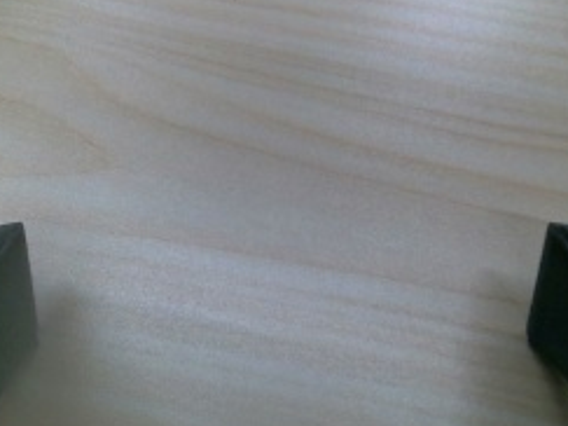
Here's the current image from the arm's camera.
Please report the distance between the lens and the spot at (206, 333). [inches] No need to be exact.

4 inches

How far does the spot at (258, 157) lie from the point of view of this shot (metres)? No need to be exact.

0.11 metres

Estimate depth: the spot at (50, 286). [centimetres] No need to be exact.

10 centimetres

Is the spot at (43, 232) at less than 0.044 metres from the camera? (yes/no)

no

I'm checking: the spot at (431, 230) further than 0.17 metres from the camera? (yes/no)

no

